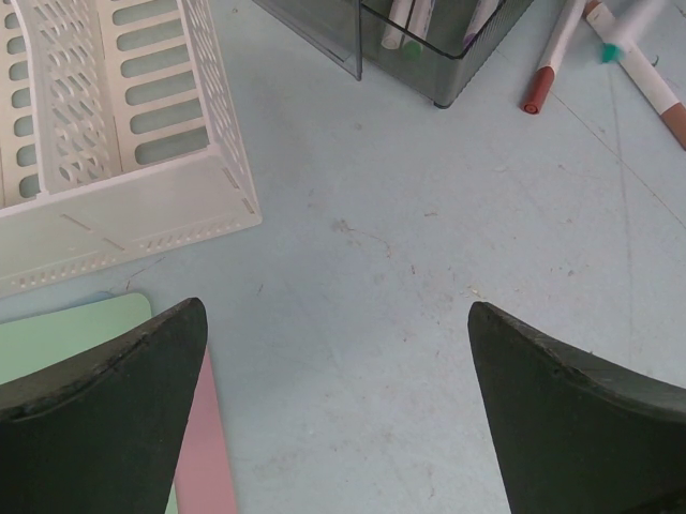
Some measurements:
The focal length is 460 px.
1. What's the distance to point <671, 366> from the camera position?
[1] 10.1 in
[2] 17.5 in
[1]
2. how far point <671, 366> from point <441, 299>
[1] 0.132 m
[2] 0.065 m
[1]
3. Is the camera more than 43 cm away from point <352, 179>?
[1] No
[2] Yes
[1]
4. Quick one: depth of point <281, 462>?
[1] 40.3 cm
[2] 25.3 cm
[2]
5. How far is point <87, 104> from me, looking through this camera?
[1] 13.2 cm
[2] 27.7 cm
[2]
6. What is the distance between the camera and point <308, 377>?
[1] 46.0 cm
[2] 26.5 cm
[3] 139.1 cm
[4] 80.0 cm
[2]
